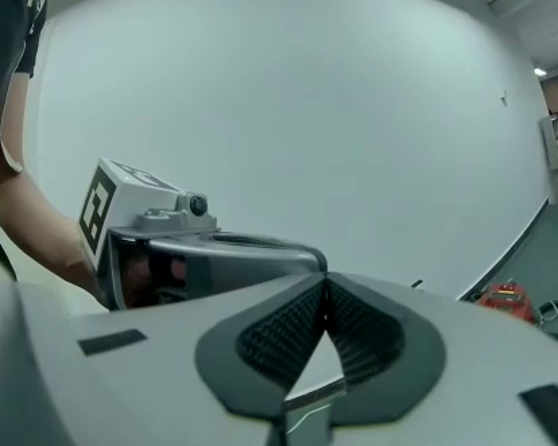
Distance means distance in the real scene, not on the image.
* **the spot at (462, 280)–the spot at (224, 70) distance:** 166.1 cm
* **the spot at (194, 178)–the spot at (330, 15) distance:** 96.0 cm
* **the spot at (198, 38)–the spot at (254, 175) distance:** 60.7 cm
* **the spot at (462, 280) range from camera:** 93.4 cm
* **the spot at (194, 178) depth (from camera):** 69.2 cm
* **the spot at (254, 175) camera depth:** 71.5 cm
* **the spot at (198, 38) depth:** 58.9 cm
